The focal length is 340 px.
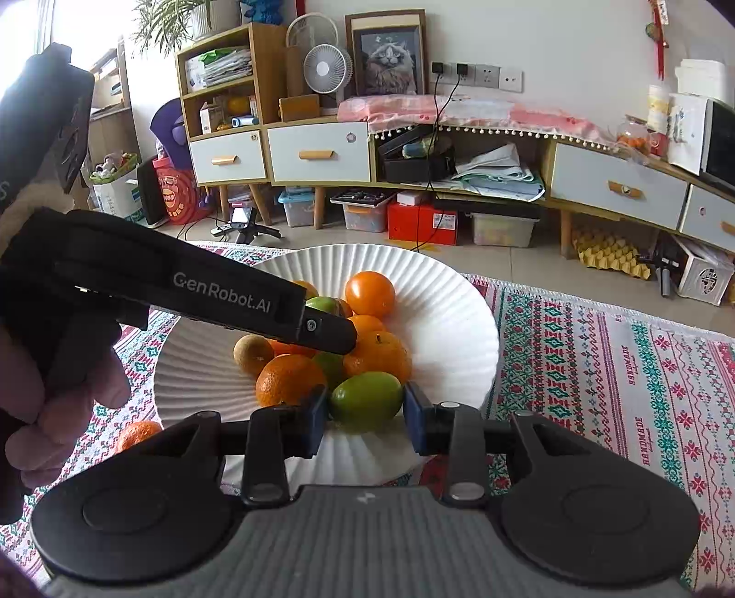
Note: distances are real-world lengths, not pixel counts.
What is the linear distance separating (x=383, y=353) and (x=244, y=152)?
1173 millimetres

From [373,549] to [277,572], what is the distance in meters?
0.015

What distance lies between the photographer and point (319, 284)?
0.877ft

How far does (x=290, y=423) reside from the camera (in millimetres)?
95

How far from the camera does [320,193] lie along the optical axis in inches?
44.63

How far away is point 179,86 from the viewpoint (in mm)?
974

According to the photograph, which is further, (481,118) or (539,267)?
(539,267)

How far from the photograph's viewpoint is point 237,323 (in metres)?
0.102

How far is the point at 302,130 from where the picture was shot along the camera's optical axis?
38.29 inches

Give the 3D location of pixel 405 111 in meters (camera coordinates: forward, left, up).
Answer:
(0.865, -0.120, 0.581)

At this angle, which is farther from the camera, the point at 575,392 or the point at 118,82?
the point at 118,82

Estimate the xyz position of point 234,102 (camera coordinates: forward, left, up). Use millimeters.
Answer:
(1101, 517, 831)

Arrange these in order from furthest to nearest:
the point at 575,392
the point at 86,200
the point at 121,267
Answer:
the point at 86,200 > the point at 575,392 > the point at 121,267

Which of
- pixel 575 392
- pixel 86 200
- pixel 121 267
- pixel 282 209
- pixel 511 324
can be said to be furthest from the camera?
pixel 86 200

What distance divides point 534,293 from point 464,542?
10.74 inches

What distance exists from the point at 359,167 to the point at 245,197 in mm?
517

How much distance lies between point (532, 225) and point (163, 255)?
1.107m

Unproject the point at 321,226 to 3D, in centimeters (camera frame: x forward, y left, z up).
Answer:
(121.9, 15.8, 31.4)

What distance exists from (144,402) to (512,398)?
26.0cm

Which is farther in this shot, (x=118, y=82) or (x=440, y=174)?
(x=118, y=82)

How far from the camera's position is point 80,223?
0.065 m

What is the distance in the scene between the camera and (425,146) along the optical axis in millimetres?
872

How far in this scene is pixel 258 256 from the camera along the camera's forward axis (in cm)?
36.6
